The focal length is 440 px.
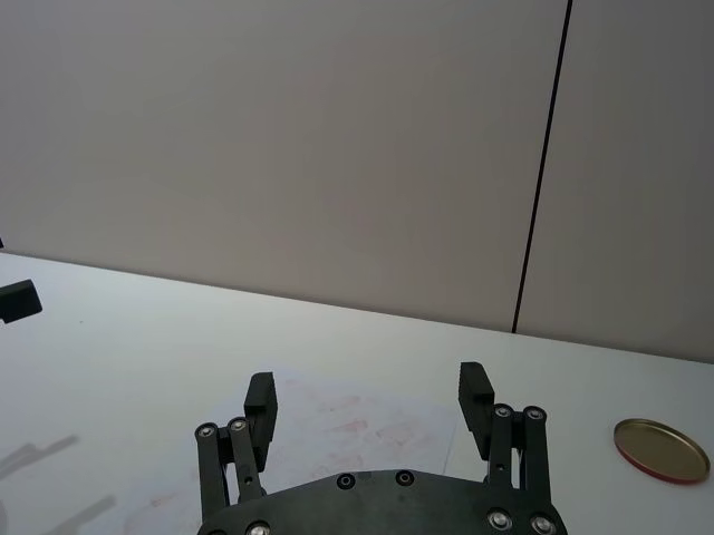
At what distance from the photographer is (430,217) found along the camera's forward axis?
51.1 cm

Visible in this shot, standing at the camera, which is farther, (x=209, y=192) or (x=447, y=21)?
(x=209, y=192)

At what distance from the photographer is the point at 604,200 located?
0.453 m

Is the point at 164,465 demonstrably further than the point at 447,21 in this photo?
No

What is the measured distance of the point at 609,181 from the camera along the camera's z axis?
0.444m

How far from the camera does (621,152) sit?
432 mm

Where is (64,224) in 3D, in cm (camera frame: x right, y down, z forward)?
(-44.8, -6.7, 67.2)

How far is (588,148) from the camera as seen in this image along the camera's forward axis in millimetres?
439

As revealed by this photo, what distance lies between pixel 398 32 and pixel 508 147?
16.4 centimetres

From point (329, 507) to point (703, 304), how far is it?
526 millimetres

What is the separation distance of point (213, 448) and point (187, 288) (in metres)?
0.525

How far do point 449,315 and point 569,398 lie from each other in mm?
171

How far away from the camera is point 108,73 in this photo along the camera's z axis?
21.83 inches

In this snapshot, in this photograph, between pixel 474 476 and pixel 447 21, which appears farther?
pixel 447 21

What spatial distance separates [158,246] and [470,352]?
0.454 meters

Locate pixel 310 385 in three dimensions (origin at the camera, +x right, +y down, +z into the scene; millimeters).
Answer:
(-43, 115, 431)

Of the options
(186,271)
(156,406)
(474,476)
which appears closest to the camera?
(474,476)

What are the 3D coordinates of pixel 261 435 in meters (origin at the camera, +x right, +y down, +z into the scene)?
(-0.030, 0.054, 0.142)

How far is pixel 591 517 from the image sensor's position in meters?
0.299

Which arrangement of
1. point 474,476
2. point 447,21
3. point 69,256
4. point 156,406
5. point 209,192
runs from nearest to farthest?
point 474,476 → point 156,406 → point 447,21 → point 209,192 → point 69,256

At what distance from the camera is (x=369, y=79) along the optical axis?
0.473 m

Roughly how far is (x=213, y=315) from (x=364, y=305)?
0.629 feet

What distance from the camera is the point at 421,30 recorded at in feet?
1.450
